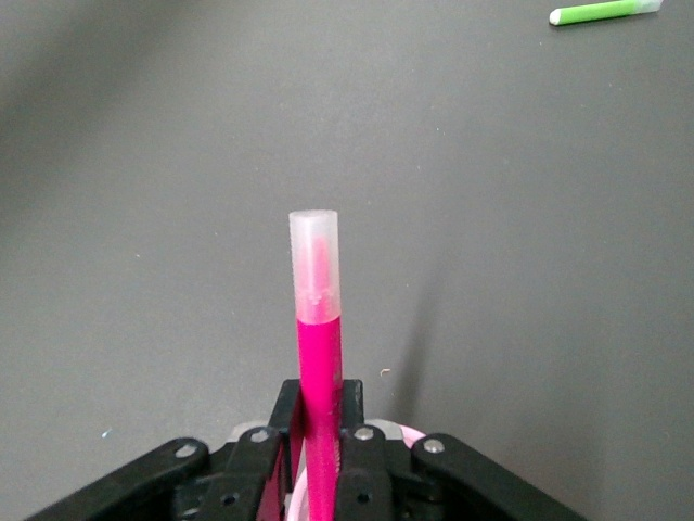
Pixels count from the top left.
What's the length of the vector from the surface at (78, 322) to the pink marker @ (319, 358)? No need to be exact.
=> I'd say 0.27 m.
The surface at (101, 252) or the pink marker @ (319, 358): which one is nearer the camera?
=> The pink marker @ (319, 358) is closer to the camera.
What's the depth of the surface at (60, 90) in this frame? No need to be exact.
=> Estimated at 0.42 m.
